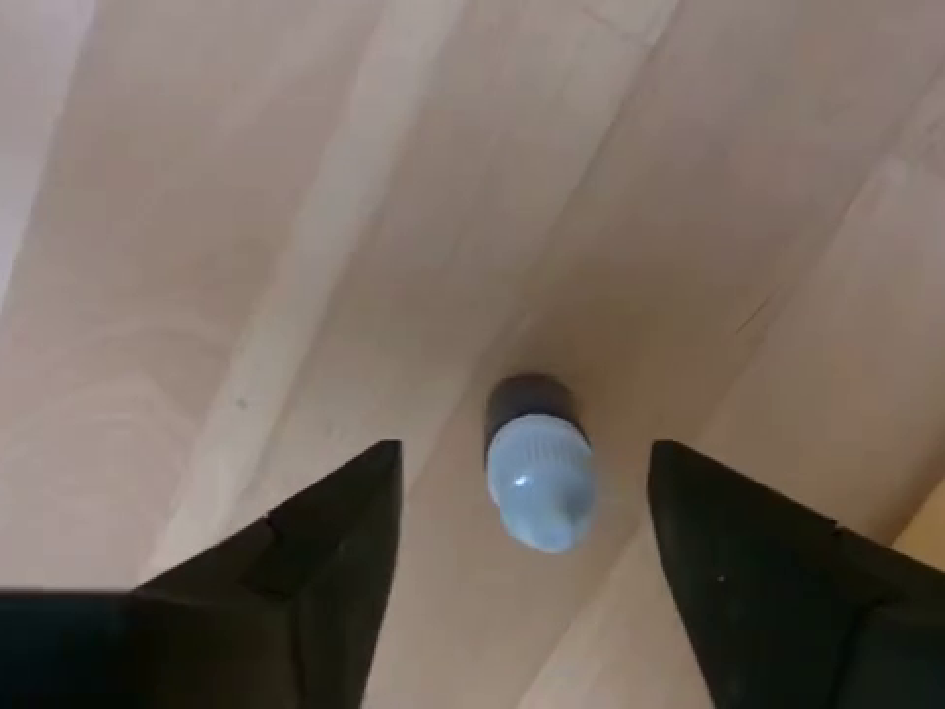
Aligning the fingers with the pale bluish cap near [536, 469], as seen in the wrist camera, takes a vertical move of 7 millimetres up.
Looking through the camera, the pale bluish cap near [536, 469] is about 96 millimetres away.
